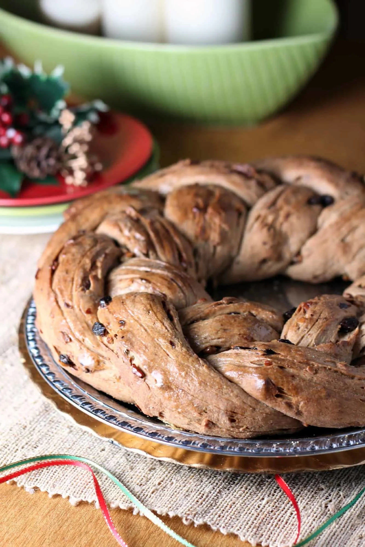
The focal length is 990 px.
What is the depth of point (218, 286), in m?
0.677
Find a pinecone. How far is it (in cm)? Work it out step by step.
Location: (39, 157)
Edges: (14, 158), (63, 157)
Apparent size = √((63 − 14)² + (158 − 157)²) = 49 px
True size ≈ 3.9 cm
Depth = focal length × true size / apparent size = 990 × 3.9 / 49 = 78.8 cm
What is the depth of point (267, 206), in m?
0.672
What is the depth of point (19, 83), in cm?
82.9
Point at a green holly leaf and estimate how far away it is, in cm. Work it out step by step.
Location: (47, 90)
Edges: (30, 76), (62, 104)
Apparent size = √((62 − 30)² + (104 − 76)²) = 43 px
True size ≈ 3.6 cm
Depth = focal length × true size / apparent size = 990 × 3.6 / 43 = 82.9 cm
